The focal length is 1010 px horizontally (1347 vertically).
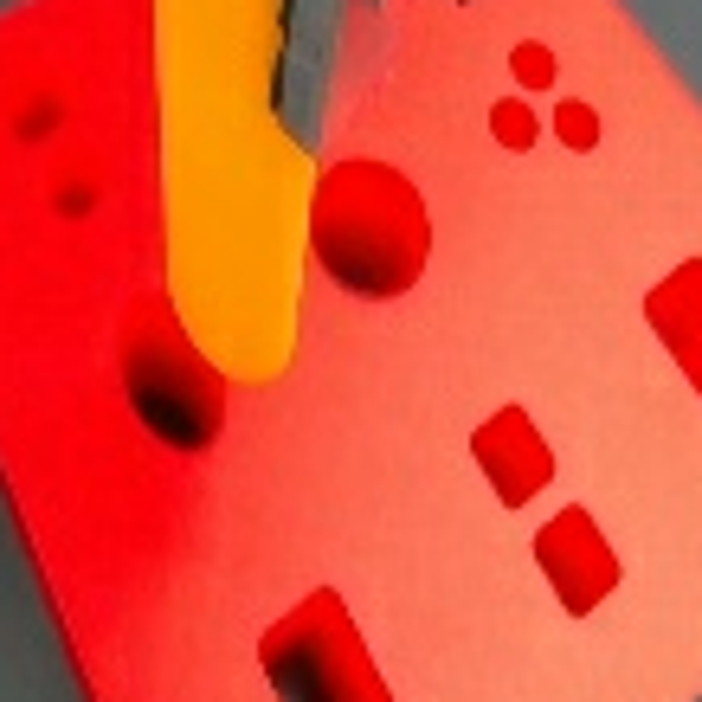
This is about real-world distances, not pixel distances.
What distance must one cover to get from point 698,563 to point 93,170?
0.18m

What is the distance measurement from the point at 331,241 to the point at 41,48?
0.347 feet

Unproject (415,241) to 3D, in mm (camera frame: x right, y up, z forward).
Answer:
(19, 26, 319)

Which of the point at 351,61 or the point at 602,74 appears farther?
the point at 602,74

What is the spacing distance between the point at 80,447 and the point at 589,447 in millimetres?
137

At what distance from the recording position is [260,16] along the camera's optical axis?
0.14m

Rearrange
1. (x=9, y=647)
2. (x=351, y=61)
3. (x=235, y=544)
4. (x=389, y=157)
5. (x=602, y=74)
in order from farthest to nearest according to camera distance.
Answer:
(x=602, y=74)
(x=389, y=157)
(x=9, y=647)
(x=235, y=544)
(x=351, y=61)

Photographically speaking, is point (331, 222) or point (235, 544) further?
point (331, 222)

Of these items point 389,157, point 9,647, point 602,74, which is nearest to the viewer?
point 9,647

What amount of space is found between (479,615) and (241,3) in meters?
0.17

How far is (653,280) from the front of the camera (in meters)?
0.32

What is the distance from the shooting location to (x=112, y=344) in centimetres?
27.6

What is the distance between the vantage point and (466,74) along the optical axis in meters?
0.33

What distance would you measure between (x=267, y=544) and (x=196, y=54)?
138 mm

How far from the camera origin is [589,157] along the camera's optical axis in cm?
32.6

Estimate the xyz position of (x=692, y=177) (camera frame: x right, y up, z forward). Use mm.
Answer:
(103, 41, 331)

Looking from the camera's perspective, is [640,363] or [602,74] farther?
[602,74]

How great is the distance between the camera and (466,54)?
331mm

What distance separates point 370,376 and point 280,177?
12.5 centimetres

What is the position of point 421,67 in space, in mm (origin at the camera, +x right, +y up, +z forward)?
(22, 68, 326)

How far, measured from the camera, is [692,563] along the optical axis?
0.944 feet

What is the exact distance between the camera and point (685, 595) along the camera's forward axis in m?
0.28

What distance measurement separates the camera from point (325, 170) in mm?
308
